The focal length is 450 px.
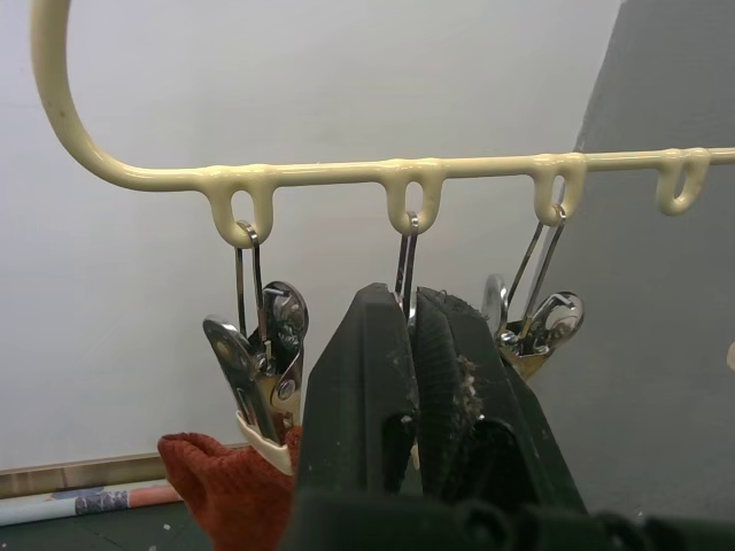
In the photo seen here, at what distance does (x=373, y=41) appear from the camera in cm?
52.5

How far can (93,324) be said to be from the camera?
0.613 meters

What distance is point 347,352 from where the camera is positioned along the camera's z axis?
7.4 cm

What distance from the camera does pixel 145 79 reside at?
48.9cm

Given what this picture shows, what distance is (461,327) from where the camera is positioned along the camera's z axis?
0.079 metres

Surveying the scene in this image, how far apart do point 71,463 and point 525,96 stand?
87.6 cm

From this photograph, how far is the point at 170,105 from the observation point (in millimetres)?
505

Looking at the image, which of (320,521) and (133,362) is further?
(133,362)

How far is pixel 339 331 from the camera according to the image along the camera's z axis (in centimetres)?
8.1

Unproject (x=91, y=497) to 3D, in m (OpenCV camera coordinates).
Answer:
(-0.429, 0.343, 0.693)

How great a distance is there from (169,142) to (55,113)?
1.527 ft

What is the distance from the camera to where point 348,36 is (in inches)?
20.22

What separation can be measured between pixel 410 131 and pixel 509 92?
147 mm

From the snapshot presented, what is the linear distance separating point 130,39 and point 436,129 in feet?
1.207

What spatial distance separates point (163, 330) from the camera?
63.4 cm

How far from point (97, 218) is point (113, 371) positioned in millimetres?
239

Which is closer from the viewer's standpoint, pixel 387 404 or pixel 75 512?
pixel 387 404

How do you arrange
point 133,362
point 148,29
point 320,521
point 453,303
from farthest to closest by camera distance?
point 133,362, point 148,29, point 453,303, point 320,521

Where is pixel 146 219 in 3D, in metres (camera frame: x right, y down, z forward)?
(-0.274, -0.072, 0.557)

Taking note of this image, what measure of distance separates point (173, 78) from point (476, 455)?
547 millimetres

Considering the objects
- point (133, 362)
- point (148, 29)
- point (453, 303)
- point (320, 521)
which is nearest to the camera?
point (320, 521)

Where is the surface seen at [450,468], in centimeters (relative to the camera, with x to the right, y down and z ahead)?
(1.2, 2.8, 6.5)
